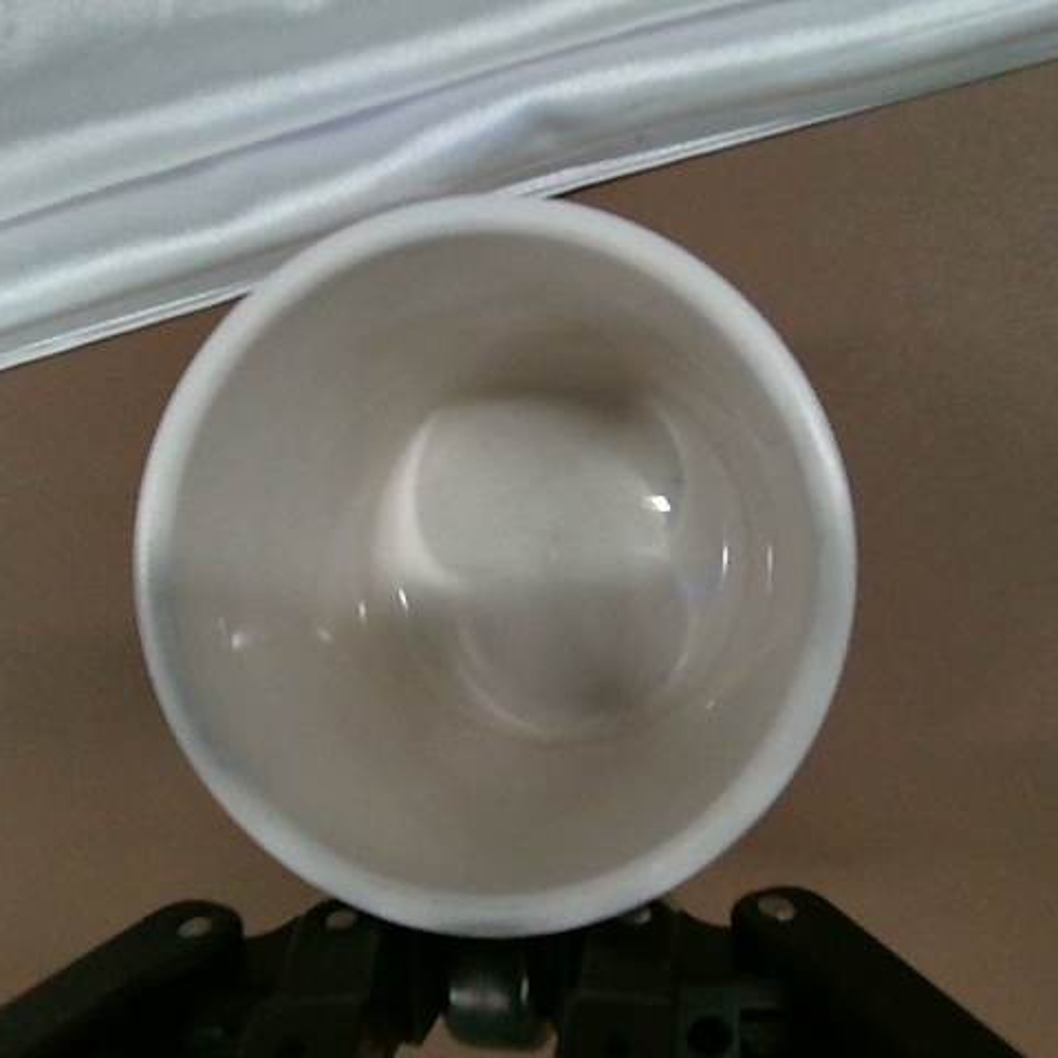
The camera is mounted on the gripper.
### Which is farther away in this picture, the cup at (494, 530) or the cloth at (69, 175)?
cloth

### How wide is the cup at (494, 530), so I know how far to open the claw? (Unit: inches)
3.6

### What distance separates the cloth at (69, 175) from the cup at (494, 530)? (Unit: inches)
6.0

